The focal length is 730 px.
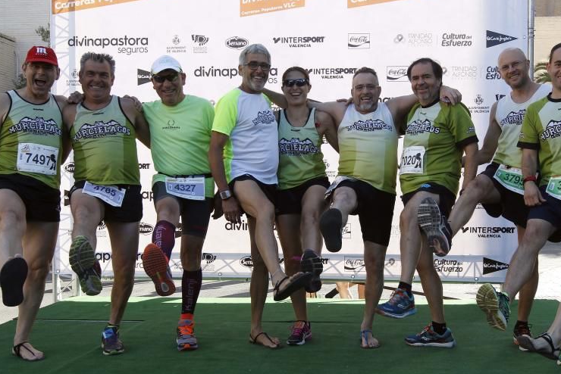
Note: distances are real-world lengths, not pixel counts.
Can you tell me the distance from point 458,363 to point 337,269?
3.19 metres

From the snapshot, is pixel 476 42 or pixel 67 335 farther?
pixel 476 42

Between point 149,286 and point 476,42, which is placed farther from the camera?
point 149,286

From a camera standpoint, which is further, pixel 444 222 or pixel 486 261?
pixel 486 261

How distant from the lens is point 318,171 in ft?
16.7

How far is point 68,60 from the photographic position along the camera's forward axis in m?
7.98

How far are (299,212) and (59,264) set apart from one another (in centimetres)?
405

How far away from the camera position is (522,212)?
16.3 ft

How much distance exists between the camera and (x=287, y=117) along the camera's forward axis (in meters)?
5.13

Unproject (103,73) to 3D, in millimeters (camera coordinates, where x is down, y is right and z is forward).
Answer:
(-762, -1189, 4952)

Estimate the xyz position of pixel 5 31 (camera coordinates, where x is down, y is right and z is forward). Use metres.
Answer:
(-4.96, -8.75, 23.64)

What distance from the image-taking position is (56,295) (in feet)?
26.8

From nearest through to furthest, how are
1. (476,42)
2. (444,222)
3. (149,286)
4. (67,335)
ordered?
(444,222) → (67,335) → (476,42) → (149,286)

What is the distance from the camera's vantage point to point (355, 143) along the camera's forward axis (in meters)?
4.98

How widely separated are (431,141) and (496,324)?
4.47ft

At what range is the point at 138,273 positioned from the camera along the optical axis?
26.6 feet

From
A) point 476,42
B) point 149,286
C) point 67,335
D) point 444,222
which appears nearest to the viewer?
point 444,222

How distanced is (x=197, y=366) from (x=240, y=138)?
1524 mm

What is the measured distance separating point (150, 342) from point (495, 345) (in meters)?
2.54

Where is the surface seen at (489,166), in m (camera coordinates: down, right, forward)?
(-0.15, 1.48, 5.09)

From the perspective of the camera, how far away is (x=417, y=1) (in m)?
7.53

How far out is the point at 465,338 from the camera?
17.9 feet

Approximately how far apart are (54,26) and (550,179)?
18.5ft
